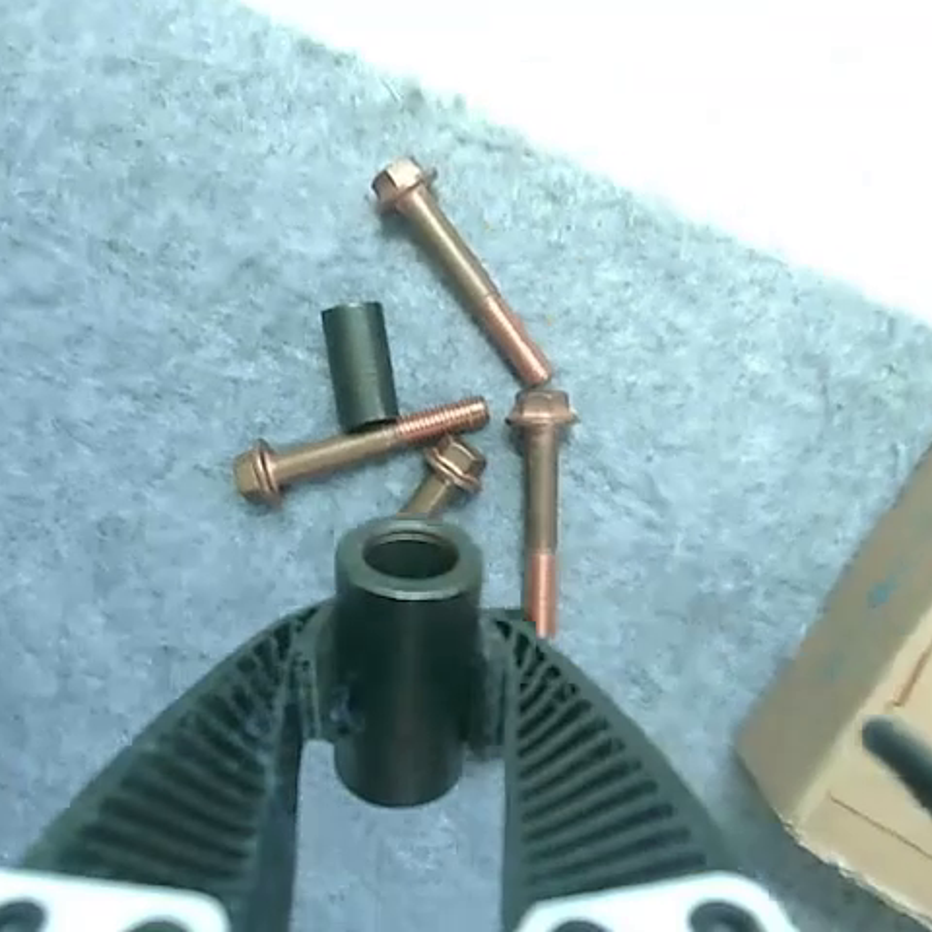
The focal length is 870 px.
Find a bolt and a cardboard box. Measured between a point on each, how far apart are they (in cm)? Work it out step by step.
Bolt: at (402, 185), depth: about 24.1 cm
Cardboard box: at (929, 635), depth: about 20.9 cm
Difference across the image: about 17.3 cm
Depth difference = 24.1 - 20.9 = 3.2 cm
Straight-line distance = sqrt(difference across the image^2 + depth difference^2) = sqrt(17.3^2 + 3.2^2) = 17.6 cm
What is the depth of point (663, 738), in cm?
26.5
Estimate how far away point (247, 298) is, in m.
0.26
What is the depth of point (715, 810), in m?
0.27
